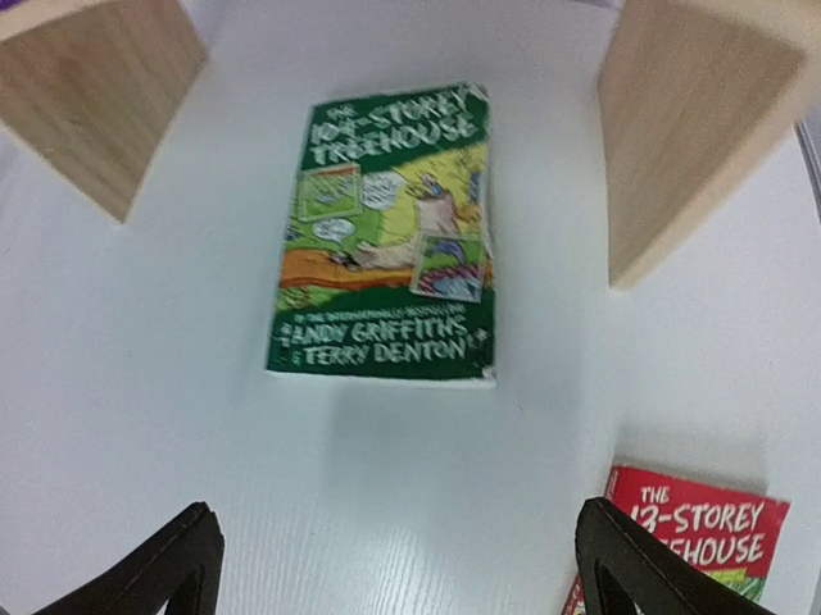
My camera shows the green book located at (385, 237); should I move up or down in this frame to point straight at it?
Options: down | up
up
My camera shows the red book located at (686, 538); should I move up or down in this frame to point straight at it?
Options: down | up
down
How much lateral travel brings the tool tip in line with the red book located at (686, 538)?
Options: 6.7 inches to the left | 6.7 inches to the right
6.7 inches to the right
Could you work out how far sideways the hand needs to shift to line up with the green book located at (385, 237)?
0.3 inches to the left.
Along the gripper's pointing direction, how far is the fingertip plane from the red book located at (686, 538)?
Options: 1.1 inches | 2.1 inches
2.1 inches
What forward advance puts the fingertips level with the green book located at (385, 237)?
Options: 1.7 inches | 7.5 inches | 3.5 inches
7.5 inches
